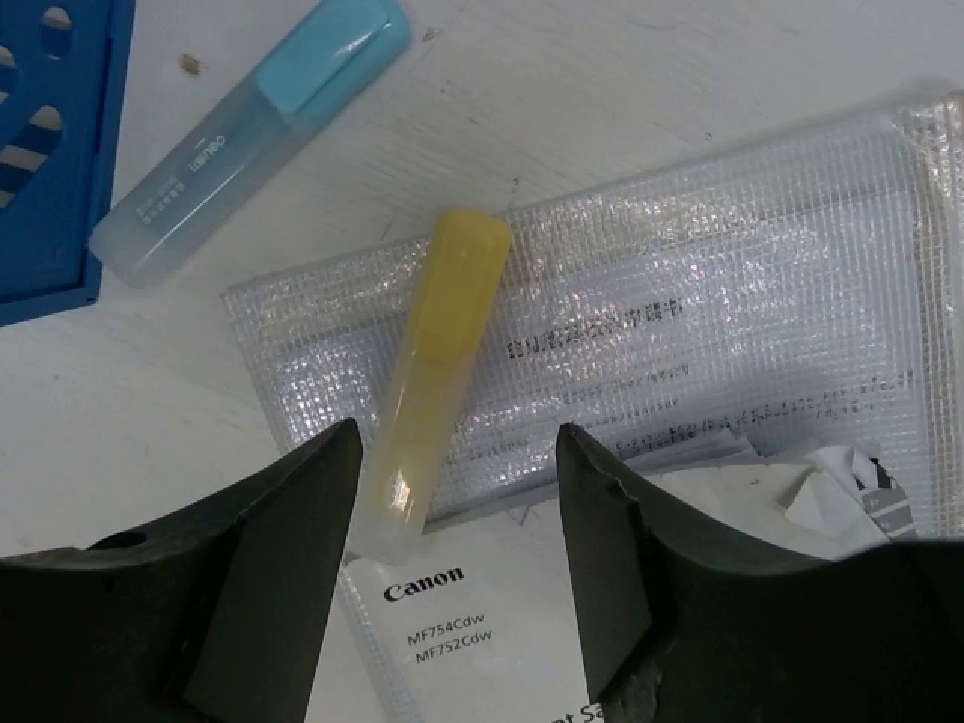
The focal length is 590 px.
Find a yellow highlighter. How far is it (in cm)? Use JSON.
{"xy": [437, 362], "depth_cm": 18.3}
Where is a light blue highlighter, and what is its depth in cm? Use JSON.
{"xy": [249, 143], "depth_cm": 17.3}
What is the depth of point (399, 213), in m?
0.187
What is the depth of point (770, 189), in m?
0.186
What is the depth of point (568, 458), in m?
0.134
